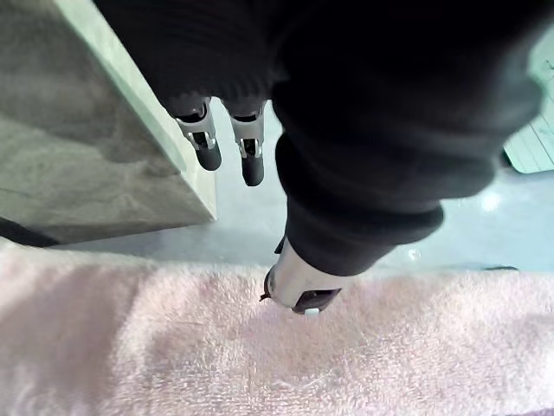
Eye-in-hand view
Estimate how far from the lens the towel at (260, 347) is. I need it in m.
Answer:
0.200
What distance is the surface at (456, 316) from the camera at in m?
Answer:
0.207
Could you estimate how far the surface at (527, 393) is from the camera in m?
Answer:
0.190
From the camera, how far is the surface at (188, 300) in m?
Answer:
0.213
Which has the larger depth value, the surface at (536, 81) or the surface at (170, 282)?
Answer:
surface at (170, 282)
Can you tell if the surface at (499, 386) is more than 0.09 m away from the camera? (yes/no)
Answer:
Yes
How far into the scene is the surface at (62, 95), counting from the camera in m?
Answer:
0.112
